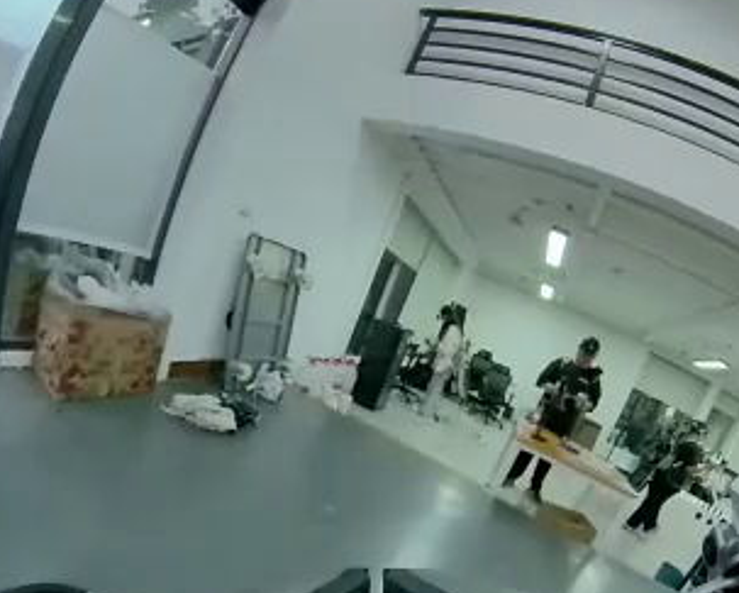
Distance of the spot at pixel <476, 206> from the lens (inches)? 190.0 inches
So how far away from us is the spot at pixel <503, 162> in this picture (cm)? 341.1 centimetres
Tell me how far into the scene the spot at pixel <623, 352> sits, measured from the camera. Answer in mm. 5618 millimetres
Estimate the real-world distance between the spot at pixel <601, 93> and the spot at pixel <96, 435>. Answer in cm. 384.8 centimetres
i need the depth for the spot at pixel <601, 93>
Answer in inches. 99.5 inches
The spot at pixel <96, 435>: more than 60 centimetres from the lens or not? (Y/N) Y
